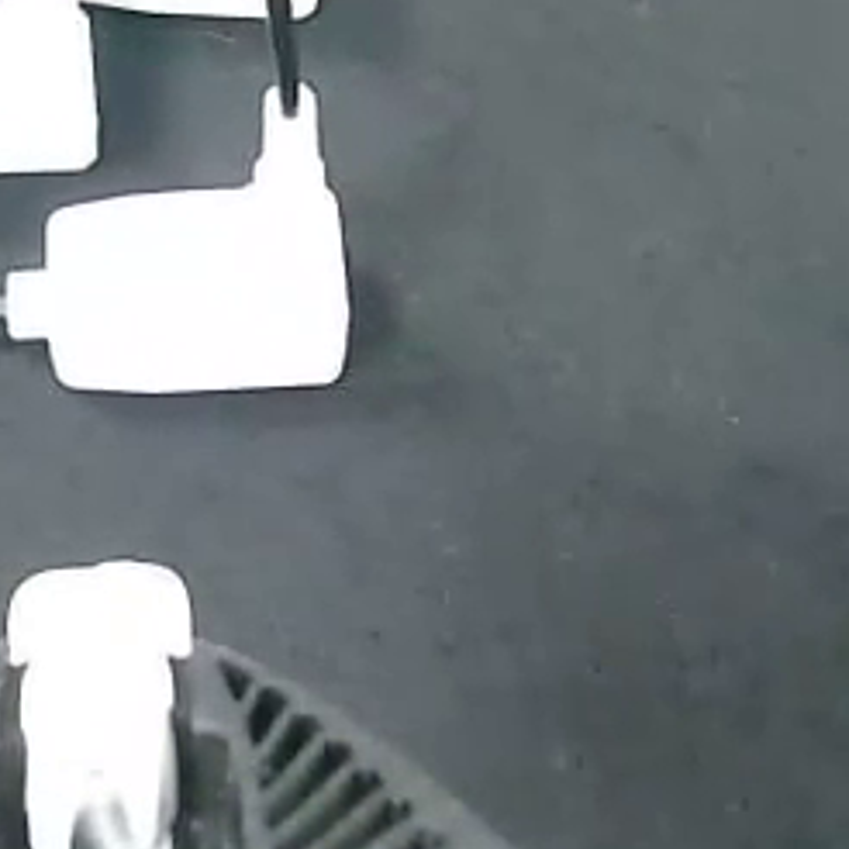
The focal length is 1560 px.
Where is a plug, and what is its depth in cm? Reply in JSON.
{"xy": [94, 626], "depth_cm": 12.8}
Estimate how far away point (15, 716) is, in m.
0.118
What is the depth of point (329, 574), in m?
0.245
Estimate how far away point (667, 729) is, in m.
0.237
